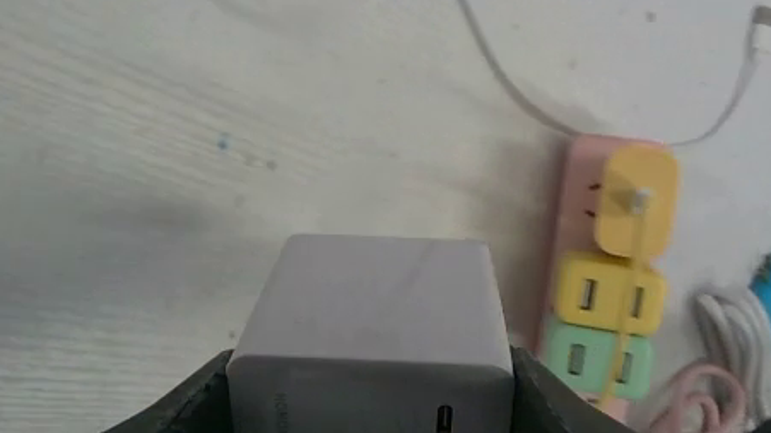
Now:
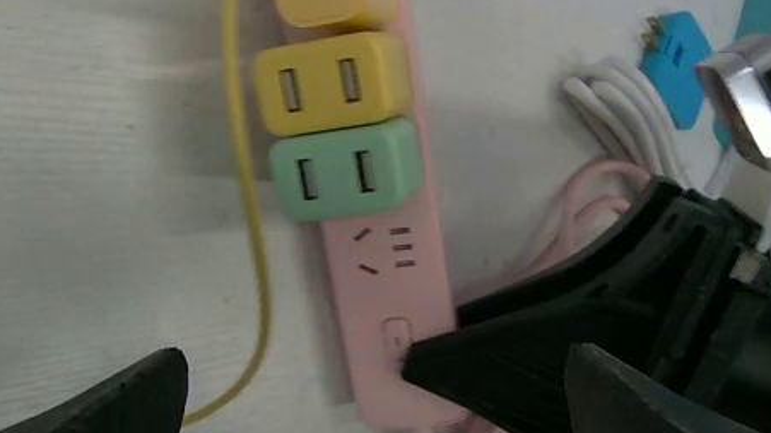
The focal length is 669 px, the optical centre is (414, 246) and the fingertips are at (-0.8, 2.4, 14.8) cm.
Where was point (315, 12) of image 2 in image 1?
[622, 246]
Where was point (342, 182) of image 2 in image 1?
[602, 369]
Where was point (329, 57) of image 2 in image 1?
[628, 282]
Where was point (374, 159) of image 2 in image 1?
[633, 361]
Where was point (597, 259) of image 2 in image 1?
out of view
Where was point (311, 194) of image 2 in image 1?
[574, 370]
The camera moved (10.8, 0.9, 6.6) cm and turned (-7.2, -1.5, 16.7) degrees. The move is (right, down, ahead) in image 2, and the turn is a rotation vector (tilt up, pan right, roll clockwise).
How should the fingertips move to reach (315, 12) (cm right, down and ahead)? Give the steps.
Same point in image 1: (622, 246)
Lens distortion: small
Corrected for the turn = (622, 246) rotated by (7.2, 1.5, -16.7) degrees = (623, 98)
Parallax in x = 623 - 315 = 308 px
Pixels from centre = 623 - 414 = 209 px
Depth = (focal length * move right - pixels from centre * move ahead) / parallax = (669 * 10.8 - 209 * 6.6) / 308 = (7225.2 - 1379.4) / 308 = 5845.8 / 308 = 19.0 cm
Right of the camera = (x - centre x) * depth / focal length = (315 - 414) * 19.0 / 669 = -2.8 cm
Down from the camera = (y - centre y) * depth / focal length = (12 - 246) * 19.0 / 669 = -6.6 cm
Offset = (right, down, depth) - fingertips = (-2.8, -6.6, 19.0) - (-0.8, 2.4, 14.8) = (-2.0, -9.0, 4.2) cm
Between the fingers? no
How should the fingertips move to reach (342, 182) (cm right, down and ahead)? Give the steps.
Same point in image 1: (602, 369)
Lens distortion: small
Corrected for the turn = (602, 369) rotated by (7.2, 1.5, -16.7) degrees = (634, 224)
Parallax in x = 634 - 342 = 292 px
Pixels from centre = 634 - 414 = 220 px
Depth = (focal length * move right - pixels from centre * move ahead) / parallax = (669 * 10.8 - 220 * 6.6) / 292 = (7225.2 - 1452) / 292 = 5773.2 / 292 = 19.8 cm
Right of the camera = (x - centre x) * depth / focal length = (342 - 414) * 19.8 / 669 = -2.1 cm
Down from the camera = (y - centre y) * depth / focal length = (182 - 246) * 19.8 / 669 = -1.9 cm
Offset = (right, down, depth) - fingertips = (-2.1, -1.9, 19.8) - (-0.8, 2.4, 14.8) = (-1.3, -4.3, 5.0) cm
Between the fingers? no
